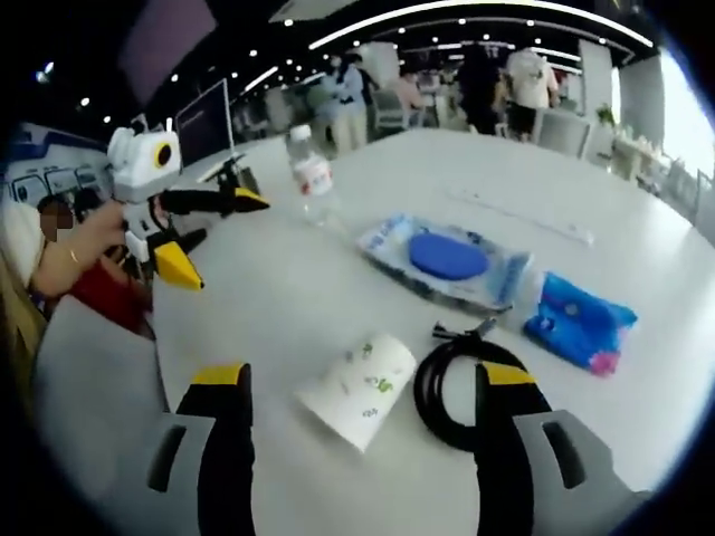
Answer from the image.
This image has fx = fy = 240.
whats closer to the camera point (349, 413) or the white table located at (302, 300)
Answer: Point (349, 413)
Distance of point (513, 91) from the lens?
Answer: 153.2 cm
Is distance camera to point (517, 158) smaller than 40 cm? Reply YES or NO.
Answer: NO
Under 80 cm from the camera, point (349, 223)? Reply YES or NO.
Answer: YES
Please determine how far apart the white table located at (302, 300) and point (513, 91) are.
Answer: 269.5 cm
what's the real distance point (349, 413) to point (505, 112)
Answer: 272.4 cm
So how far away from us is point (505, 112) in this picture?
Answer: 172.5 cm
